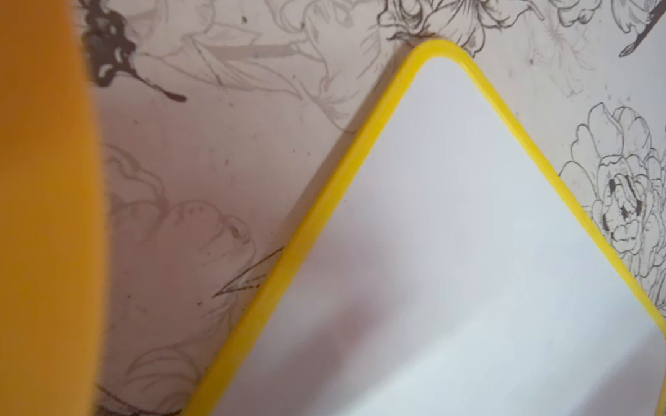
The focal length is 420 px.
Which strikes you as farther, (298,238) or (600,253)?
(600,253)

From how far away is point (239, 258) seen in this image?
10.8 centimetres

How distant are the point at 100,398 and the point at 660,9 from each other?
323 mm

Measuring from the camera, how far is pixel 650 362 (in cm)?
22.4

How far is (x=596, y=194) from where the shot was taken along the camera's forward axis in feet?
0.657

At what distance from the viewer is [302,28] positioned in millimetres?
119

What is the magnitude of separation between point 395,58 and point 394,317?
0.079m

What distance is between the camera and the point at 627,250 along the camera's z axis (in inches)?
8.43

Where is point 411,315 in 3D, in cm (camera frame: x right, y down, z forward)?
(2.6, 3.3, 13.7)

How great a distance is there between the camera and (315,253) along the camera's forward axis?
0.392 ft

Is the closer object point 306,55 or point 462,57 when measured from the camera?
point 306,55

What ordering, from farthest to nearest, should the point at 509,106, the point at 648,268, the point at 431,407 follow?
the point at 648,268, the point at 509,106, the point at 431,407

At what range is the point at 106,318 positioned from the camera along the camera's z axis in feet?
0.304

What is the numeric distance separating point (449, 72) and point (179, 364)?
0.404ft

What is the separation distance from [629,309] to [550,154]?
9.6 cm

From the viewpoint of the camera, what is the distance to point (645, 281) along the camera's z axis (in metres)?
0.225

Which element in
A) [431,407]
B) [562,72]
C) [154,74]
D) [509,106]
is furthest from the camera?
[562,72]

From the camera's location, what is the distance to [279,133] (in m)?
0.115

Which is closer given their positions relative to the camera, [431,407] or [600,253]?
[431,407]

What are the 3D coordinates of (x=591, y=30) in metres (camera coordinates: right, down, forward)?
(0.126, -0.081, 0.202)

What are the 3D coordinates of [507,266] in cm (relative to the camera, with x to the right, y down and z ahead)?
(6.8, 2.1, 16.2)

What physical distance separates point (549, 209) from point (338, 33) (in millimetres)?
117

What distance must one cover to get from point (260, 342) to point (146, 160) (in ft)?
0.169
